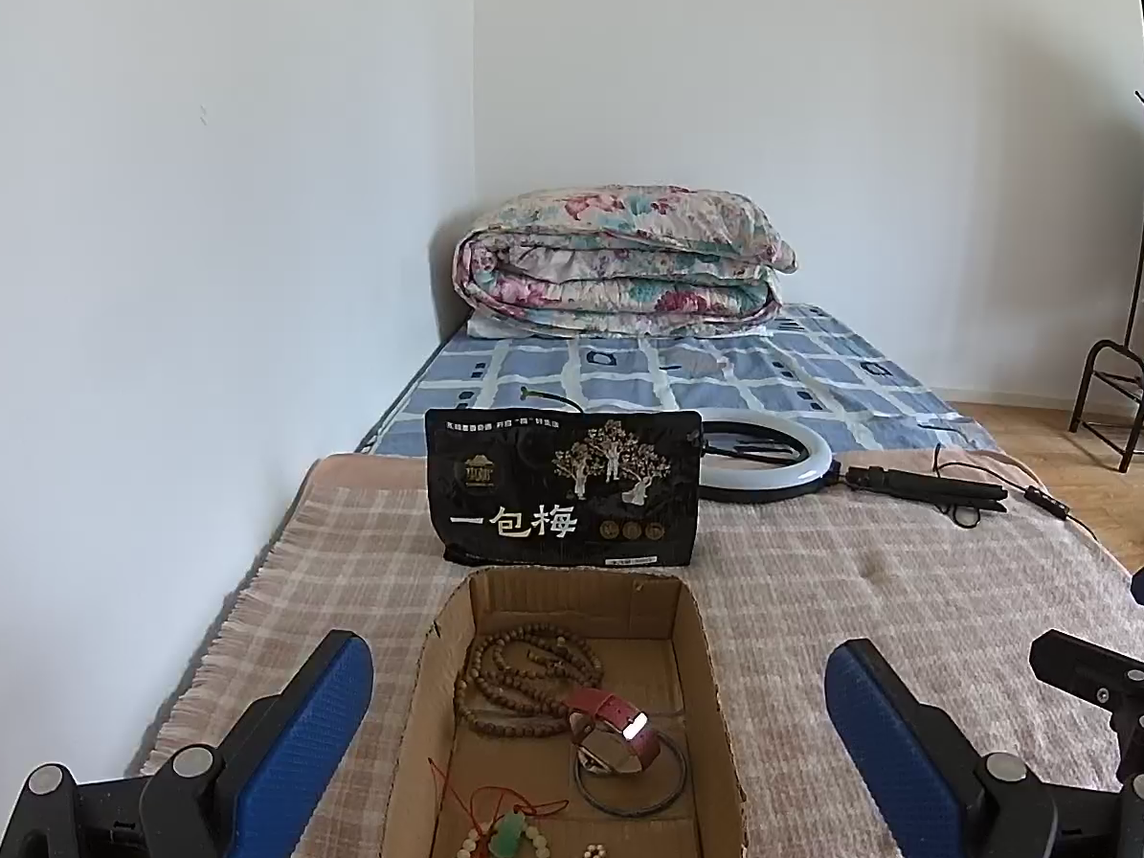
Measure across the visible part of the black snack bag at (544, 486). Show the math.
Real size ≈ 23.5 cm
Edge pixels: (428, 486), (697, 488)
Size in the image = sqrt((697 - 428)^2 + (488 - 486)^2) = 269 px
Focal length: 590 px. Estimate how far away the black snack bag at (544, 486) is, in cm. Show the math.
Depth = focal length * real size / size in the image = 590 * 23.5 / 269 = 51.5 cm
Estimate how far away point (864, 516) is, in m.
0.607
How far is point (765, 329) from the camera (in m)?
1.369
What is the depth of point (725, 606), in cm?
48.7
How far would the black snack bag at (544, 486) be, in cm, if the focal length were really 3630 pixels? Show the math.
Depth = focal length * real size / size in the image = 3630 * 23.5 / 269 = 317.1 cm
